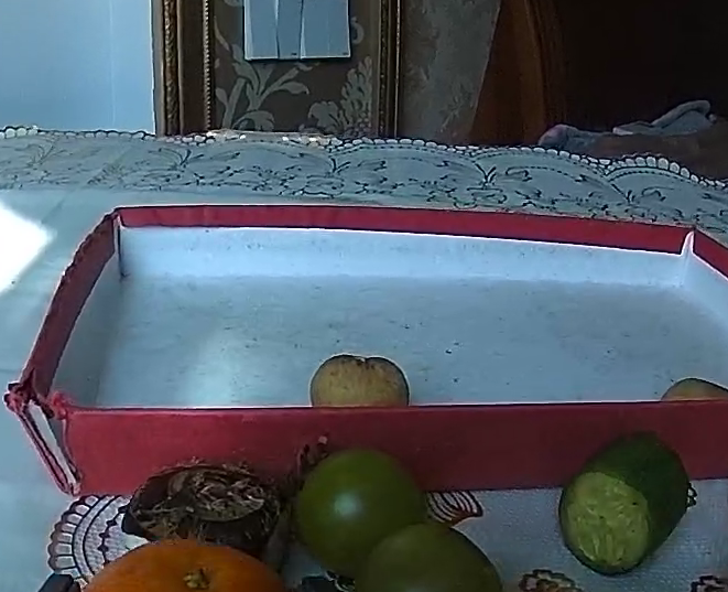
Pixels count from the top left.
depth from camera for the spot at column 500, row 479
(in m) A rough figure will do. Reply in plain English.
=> In camera coordinates, the spot at column 500, row 479 has a depth of 0.24 m.
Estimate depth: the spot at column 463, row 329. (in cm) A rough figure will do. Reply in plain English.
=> The spot at column 463, row 329 lies at roughly 36 cm from the camera.
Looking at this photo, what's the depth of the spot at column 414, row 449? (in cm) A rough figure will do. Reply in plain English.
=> In camera coordinates, the spot at column 414, row 449 has a depth of 23 cm.
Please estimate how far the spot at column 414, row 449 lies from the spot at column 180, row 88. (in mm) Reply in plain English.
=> The straight-line distance between the spot at column 414, row 449 and the spot at column 180, row 88 is 806 mm.
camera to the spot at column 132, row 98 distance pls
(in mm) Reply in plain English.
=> From where the picture was taken, the spot at column 132, row 98 is about 944 mm away.
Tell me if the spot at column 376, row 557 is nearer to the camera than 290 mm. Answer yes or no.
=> Yes.
